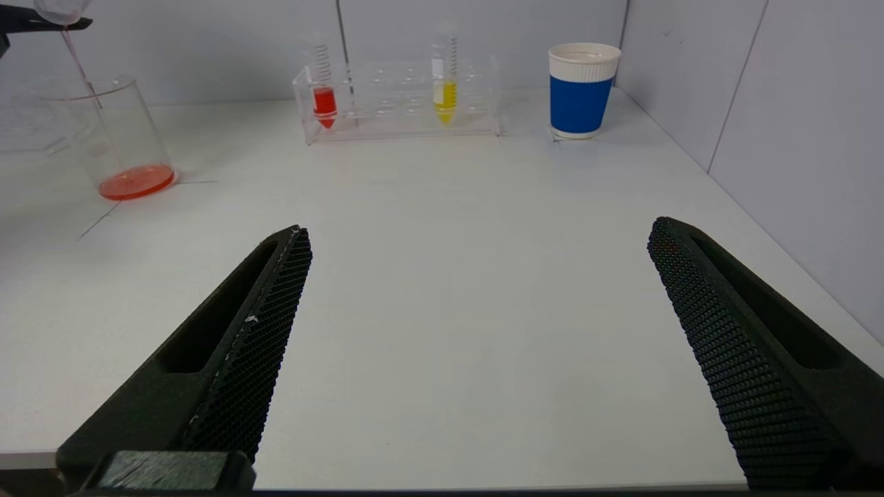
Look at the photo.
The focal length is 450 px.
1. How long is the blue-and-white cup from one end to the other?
11.0 centimetres
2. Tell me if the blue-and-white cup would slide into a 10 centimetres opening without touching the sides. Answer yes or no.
yes
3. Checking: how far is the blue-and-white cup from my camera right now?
46.3 centimetres
